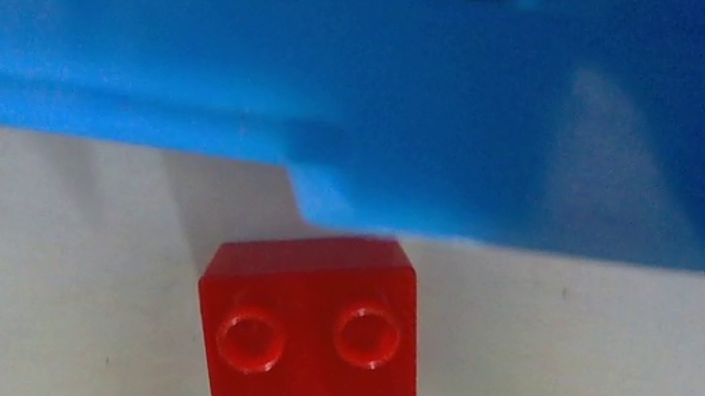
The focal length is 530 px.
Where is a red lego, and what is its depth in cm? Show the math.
Pixel: (309, 320)
Opposite edges: (207, 354), (415, 346)
Size in the image = sqrt((415 - 207)^2 + (354 - 346)^2) = 208 px
True size: about 3.1 cm
Distance from the camera = focal length * true size / size in the image = 530 * 3.1 / 208 = 7.9 cm
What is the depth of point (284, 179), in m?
0.090
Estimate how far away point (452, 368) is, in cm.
10.0
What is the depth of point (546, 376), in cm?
10.1
